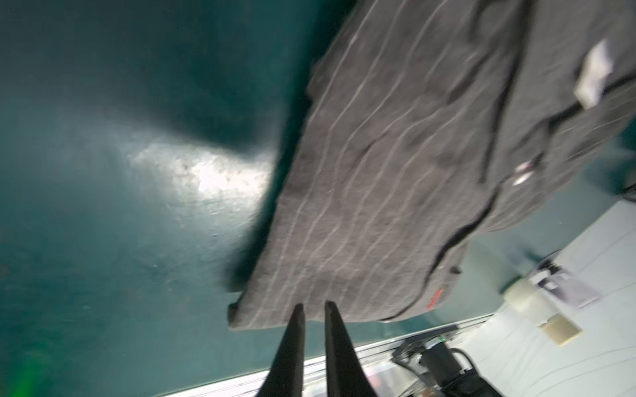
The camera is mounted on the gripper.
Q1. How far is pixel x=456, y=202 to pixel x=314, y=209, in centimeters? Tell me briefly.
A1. A string stretched from pixel x=456, y=202 to pixel x=314, y=209 would measure 8.5 centimeters.

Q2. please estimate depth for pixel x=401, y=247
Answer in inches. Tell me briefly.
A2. Pixel x=401, y=247 appears at a camera distance of 5.7 inches.

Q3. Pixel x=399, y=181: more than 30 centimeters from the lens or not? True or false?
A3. False.

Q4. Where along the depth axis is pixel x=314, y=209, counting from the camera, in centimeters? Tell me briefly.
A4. The z-distance from the camera to pixel x=314, y=209 is 11.8 centimeters.

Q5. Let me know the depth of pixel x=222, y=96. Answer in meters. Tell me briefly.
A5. The distance from the camera to pixel x=222, y=96 is 0.092 meters.

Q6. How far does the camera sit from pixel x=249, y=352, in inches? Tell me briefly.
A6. Pixel x=249, y=352 appears at a camera distance of 8.8 inches.

